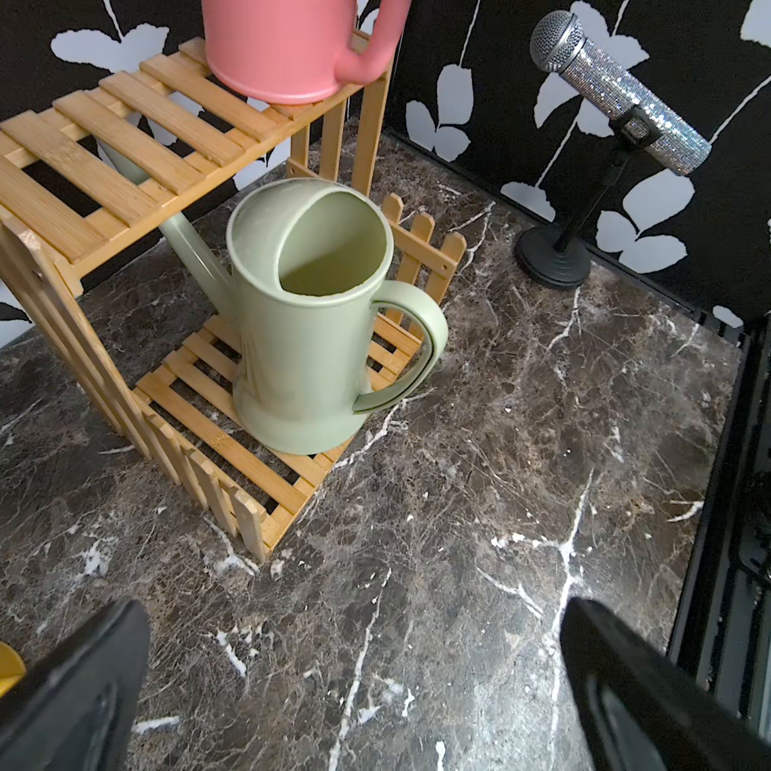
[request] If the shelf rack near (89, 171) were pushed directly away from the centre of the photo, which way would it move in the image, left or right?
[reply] left
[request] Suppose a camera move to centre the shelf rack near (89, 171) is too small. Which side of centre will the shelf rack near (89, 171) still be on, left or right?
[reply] left
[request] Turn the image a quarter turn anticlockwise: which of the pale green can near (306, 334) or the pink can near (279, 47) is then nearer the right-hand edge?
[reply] the pale green can
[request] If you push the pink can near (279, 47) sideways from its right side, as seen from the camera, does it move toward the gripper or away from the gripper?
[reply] away from the gripper
